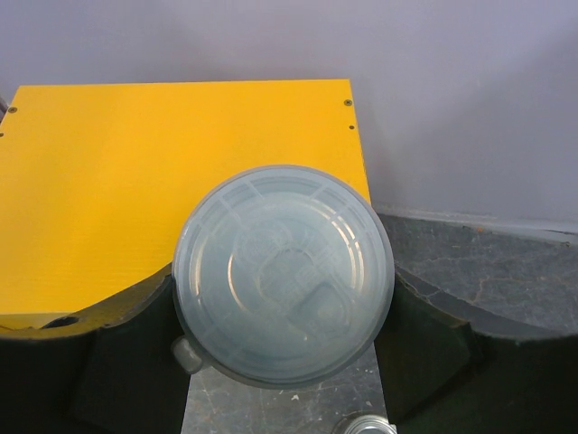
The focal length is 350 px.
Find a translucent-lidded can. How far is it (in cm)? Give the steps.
Position in the image: (284, 261)
Opposite edges: (271, 167), (296, 385)
Size in pixels = √((296 − 271)² + (385 − 167)²) = 219 px
Real size ≈ 6.5 cm
Depth = focal length × real size / size in pixels = 350 × 6.5 / 219 = 10.4 cm
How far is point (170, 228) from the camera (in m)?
0.285
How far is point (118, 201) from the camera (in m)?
0.297
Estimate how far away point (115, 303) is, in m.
0.088
